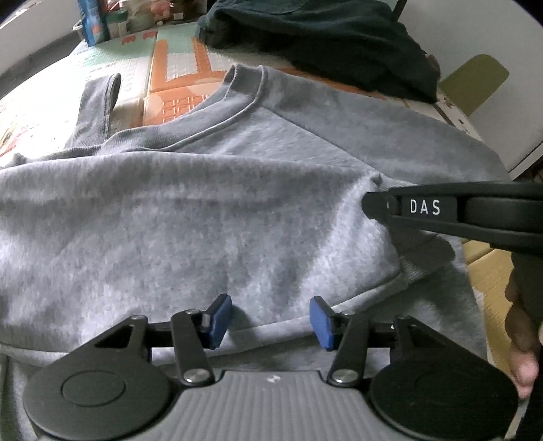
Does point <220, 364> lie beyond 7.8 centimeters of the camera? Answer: Yes
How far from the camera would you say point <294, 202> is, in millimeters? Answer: 198 millimeters
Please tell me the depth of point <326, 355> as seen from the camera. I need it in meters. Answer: 0.164 meters
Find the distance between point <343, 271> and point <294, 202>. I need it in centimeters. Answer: 6.6 centimeters
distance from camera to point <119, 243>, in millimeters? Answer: 166 millimeters
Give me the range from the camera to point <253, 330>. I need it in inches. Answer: 6.1 inches
